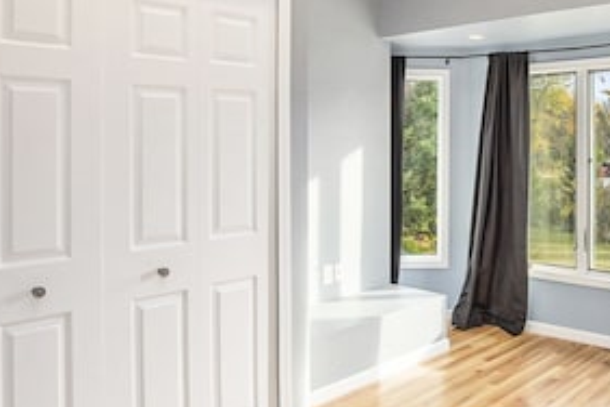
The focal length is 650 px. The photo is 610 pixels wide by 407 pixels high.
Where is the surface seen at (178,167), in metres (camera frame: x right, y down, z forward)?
(-0.48, -0.16, 2.80)

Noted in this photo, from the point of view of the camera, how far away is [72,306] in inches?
103

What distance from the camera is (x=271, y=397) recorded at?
3151 mm

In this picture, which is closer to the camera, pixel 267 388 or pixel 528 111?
pixel 267 388

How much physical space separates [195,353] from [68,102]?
43.9 inches

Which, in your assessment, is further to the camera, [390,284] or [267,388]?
[390,284]

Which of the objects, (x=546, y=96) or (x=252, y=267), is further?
(x=546, y=96)

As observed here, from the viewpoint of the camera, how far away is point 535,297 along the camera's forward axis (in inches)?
186

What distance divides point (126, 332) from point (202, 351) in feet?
1.10

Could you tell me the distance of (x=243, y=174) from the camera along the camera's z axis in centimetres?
297

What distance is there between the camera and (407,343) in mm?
4255

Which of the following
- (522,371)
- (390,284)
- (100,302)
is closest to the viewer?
(100,302)

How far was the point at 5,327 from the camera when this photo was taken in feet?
8.18

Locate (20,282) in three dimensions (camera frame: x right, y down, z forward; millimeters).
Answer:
(-908, 244, 2500)

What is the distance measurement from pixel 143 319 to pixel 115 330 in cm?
11

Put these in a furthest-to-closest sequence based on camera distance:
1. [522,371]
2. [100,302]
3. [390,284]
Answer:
[390,284] > [522,371] > [100,302]

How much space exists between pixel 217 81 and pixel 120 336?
1.05 m

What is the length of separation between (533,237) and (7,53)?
368 centimetres

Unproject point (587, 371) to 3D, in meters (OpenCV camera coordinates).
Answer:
(1.75, 1.05, 3.91)

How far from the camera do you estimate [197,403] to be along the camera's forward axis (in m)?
2.94

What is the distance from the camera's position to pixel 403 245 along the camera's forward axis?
5.25m

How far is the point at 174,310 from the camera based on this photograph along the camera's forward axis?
285 centimetres

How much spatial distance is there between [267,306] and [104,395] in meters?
0.71
